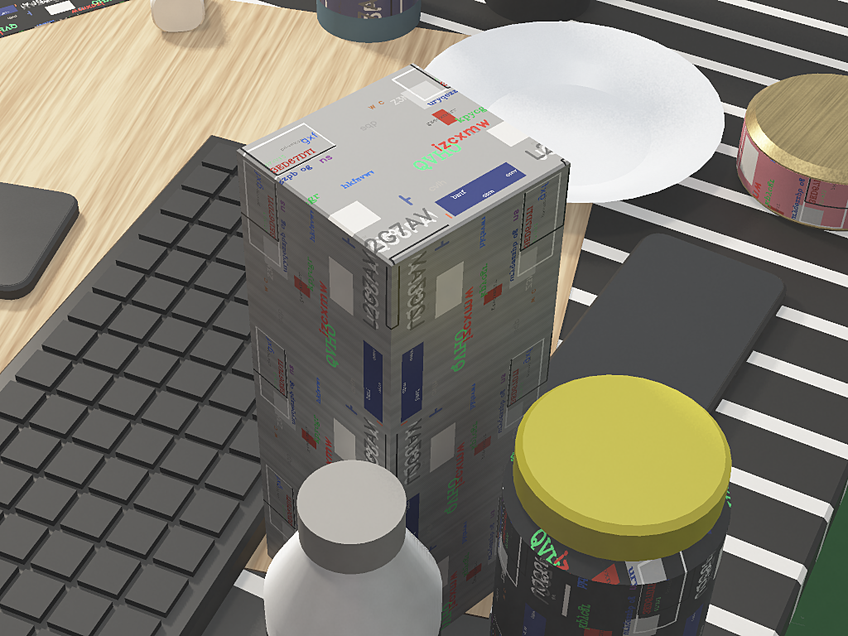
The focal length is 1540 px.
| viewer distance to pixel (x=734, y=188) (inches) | 28.9 |
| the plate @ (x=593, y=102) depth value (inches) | 30.5 |
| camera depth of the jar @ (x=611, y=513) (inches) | 16.4 |
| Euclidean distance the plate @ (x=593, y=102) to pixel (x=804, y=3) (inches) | 6.5 |
